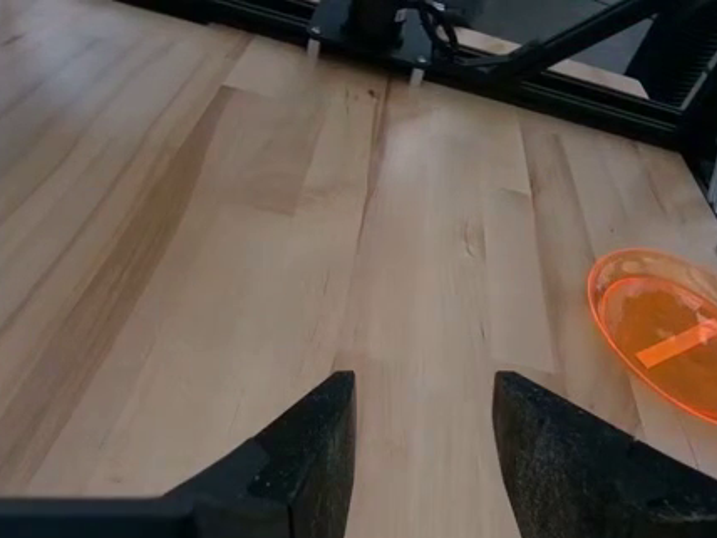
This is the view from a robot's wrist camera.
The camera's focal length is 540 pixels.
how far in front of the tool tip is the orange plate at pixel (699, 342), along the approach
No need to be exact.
Something like 25 cm.
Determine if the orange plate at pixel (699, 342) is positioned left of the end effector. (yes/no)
no
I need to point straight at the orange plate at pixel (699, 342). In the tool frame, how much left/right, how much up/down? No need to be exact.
Shift 21 cm to the right and 10 cm down.
